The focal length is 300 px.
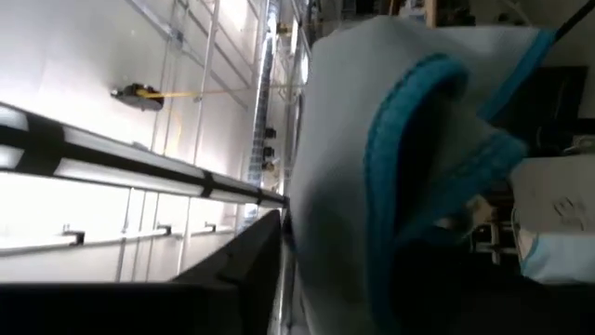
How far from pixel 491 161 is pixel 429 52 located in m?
0.04

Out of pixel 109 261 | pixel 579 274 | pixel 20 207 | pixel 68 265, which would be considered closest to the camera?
pixel 579 274

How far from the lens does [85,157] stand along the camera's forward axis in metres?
1.22

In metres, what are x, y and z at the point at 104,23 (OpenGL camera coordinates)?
(-1.418, 1.067, -2.172)

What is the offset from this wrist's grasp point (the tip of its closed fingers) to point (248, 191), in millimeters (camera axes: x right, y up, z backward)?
(-508, -186, -2858)

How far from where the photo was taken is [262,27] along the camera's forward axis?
4.50 meters

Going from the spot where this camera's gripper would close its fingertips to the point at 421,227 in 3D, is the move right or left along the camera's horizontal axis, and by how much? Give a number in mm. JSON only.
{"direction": "right", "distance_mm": 22}

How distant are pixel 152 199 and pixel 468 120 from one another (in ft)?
10.17

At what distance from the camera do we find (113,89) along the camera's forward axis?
7.469ft

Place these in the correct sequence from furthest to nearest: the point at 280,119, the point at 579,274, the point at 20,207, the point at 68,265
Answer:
the point at 280,119
the point at 68,265
the point at 20,207
the point at 579,274

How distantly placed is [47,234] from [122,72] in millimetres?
1275

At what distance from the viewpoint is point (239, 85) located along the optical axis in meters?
4.18

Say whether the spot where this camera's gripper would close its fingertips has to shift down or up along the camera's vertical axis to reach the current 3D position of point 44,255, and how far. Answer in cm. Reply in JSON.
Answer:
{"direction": "down", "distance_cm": 52.2}

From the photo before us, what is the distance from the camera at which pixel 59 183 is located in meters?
1.97

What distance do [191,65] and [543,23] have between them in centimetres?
309.8

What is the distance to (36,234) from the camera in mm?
1849

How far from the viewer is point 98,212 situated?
225.6 cm

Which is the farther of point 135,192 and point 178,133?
point 178,133

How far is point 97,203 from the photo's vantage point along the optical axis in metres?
2.24

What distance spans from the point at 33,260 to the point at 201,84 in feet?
7.20

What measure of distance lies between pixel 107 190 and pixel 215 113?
5.312 feet

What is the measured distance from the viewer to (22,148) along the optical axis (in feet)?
3.21

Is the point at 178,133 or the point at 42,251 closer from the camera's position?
the point at 42,251

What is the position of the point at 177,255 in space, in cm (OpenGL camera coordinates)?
(-130.1, -90.4, -319.7)

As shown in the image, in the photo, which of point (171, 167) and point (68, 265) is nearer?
point (171, 167)

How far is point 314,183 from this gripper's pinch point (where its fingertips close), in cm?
2.5

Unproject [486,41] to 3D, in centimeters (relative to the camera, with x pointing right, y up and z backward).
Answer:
(6.0, 4.1, -9.6)
